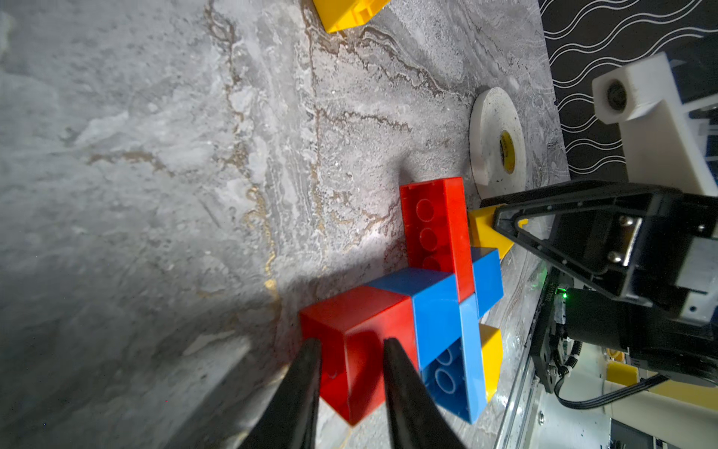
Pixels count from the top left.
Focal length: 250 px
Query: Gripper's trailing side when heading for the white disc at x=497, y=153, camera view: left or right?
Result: left
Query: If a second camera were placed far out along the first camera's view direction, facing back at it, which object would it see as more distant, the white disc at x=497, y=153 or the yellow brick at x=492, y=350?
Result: the yellow brick
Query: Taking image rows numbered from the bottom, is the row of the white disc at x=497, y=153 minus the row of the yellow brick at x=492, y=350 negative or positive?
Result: positive
